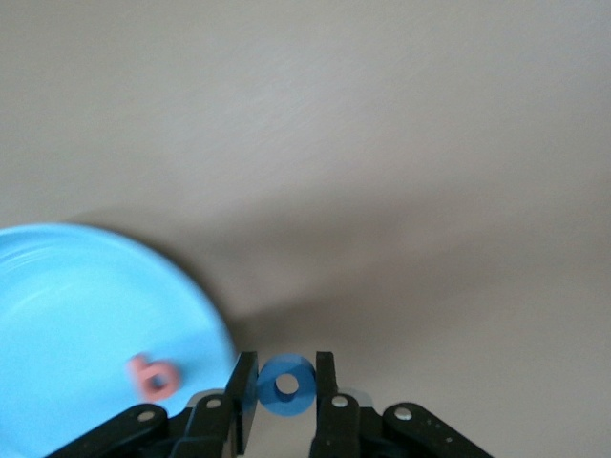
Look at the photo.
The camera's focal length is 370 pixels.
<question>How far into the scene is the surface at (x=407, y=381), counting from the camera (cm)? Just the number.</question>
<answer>25.3</answer>
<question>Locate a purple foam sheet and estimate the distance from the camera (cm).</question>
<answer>Not in the image</answer>
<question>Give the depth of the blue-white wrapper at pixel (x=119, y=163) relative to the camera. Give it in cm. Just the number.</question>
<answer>No blue-white wrapper visible</answer>
